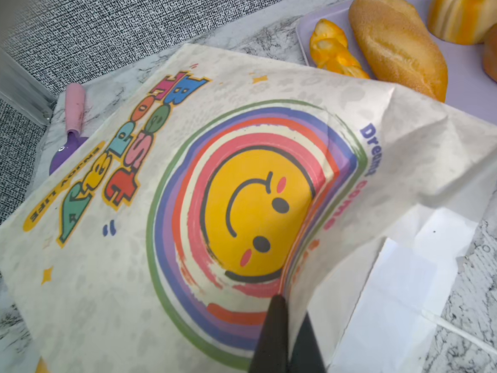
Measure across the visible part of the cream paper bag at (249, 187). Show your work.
True span ≈ 20.9 cm
Opposite edges: (50, 370), (367, 80)
Span in pixels = √((367 - 50)² + (370 - 80)²) = 430 px
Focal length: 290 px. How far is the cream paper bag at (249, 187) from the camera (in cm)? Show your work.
Depth = focal length · true span / span in pixels = 290 · 20.9 / 430 = 14.1 cm
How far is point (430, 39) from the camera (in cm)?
30.3
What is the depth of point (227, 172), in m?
0.151
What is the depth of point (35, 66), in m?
0.496
